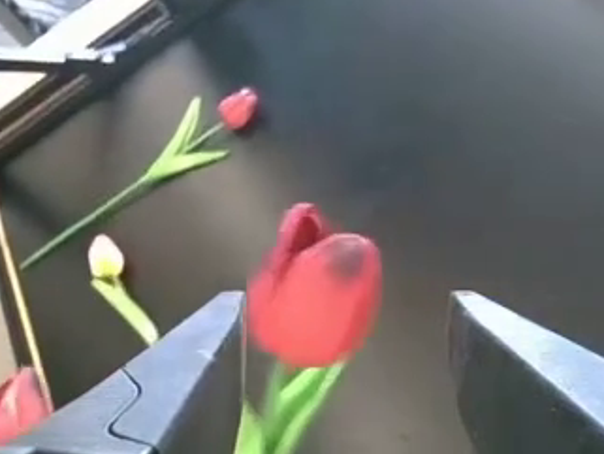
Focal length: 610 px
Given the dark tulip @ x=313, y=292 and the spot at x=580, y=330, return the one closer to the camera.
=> dark tulip @ x=313, y=292
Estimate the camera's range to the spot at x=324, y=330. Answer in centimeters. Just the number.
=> 17.6
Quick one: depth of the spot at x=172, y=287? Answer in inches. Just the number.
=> 24.7
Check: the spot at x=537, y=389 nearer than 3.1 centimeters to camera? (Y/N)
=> N
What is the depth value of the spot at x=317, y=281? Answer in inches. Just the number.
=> 6.9
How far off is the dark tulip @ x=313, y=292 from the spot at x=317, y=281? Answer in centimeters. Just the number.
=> 0.3
